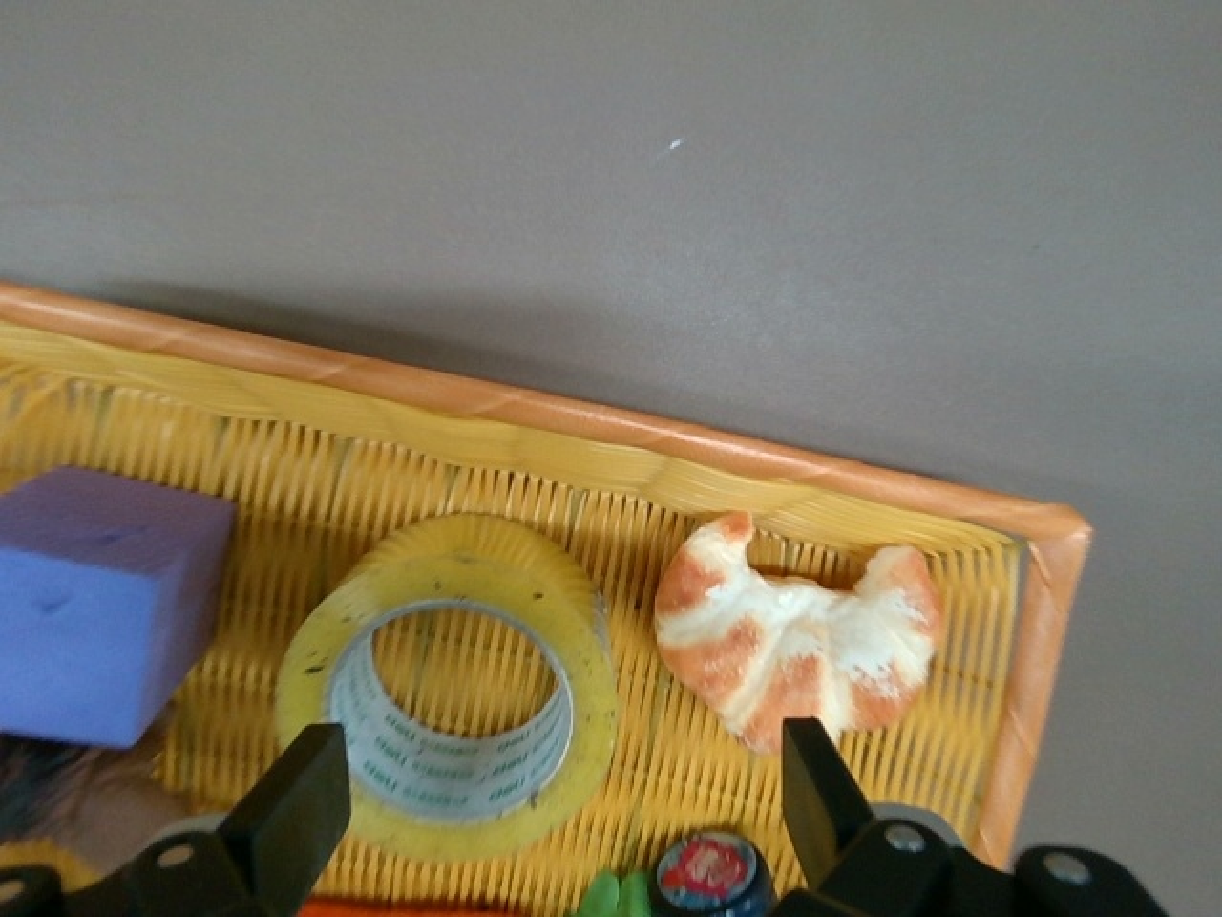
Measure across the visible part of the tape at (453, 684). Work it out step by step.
Actual span ≈ 11.3 cm
Edge pixels: (356, 568), (564, 822)
Span in the image = √((564 − 356)² + (822 − 568)²) = 328 px
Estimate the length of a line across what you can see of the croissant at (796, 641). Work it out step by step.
Actual span ≈ 9.4 cm
Edge pixels: (655, 613), (929, 669)
Span in the image = √((929 − 655)² + (669 − 613)²) = 280 px
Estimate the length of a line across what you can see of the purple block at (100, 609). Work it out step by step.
Actual span ≈ 8.5 cm
Edge pixels: (78, 743), (122, 478)
Span in the image = √((122 − 78)² + (743 − 478)²) = 269 px
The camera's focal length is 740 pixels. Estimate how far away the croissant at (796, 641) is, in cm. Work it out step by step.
Depth = focal length × actual span / span in the image = 740 × 9.4 / 280 = 24.8 cm
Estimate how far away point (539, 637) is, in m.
0.238
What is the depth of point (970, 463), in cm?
29.3
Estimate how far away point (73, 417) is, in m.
0.257
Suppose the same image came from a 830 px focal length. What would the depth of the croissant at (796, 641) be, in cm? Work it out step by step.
Depth = focal length × actual span / span in the image = 830 × 9.4 / 280 = 27.9 cm
